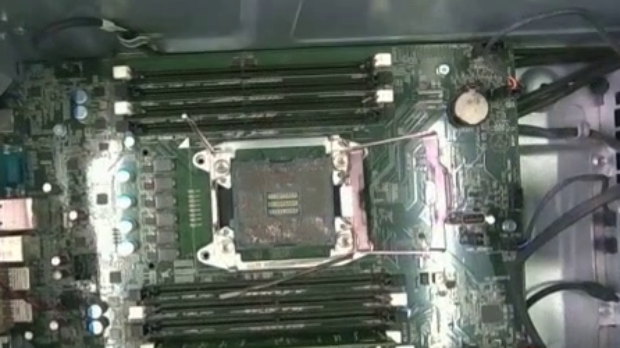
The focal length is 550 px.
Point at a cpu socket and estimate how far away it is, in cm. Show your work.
Pixel: (287, 195)
Edges: (212, 207), (362, 200)
Size in the image = √((362 - 212)² + (207 - 200)²) = 150 px
True size ≈ 8.7 cm
Depth = focal length × true size / size in the image = 550 × 8.7 / 150 = 31.9 cm
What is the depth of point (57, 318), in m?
0.33
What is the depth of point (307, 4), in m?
0.27
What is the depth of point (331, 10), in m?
0.28
